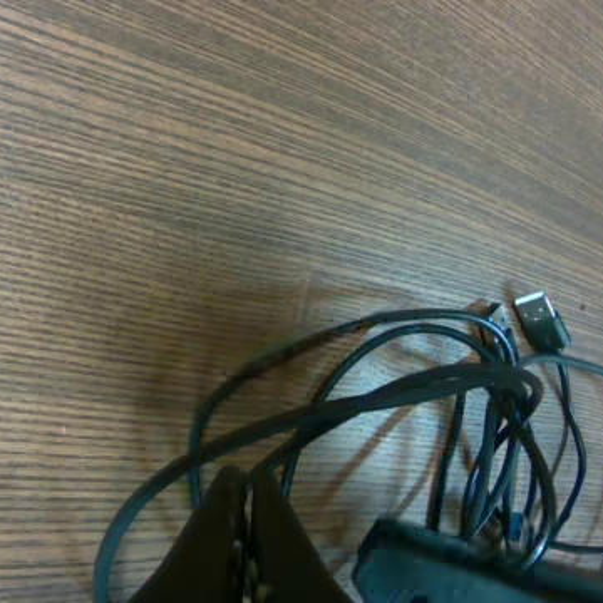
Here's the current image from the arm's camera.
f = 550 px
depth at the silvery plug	23 cm
